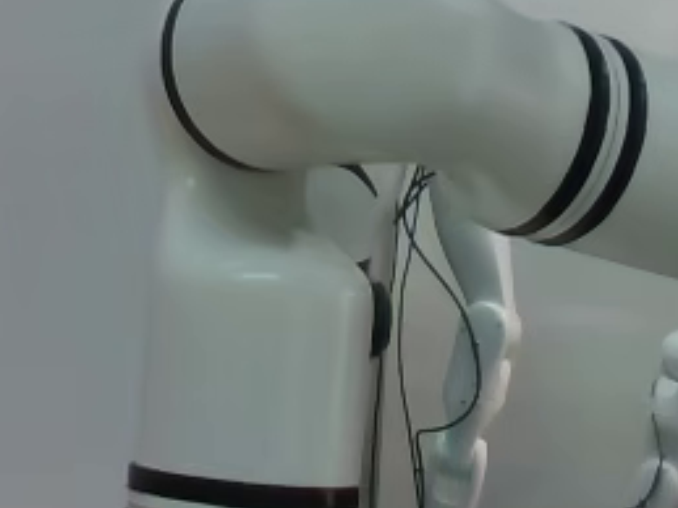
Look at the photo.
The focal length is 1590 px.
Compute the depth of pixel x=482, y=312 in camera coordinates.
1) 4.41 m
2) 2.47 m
2)
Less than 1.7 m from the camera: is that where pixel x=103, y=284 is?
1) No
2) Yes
2)
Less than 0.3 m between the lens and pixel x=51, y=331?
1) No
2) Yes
1)
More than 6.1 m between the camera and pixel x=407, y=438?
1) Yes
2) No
2)
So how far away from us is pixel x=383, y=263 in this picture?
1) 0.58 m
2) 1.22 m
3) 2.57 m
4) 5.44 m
3)
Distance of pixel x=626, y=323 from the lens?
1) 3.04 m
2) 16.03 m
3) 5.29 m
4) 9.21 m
1)
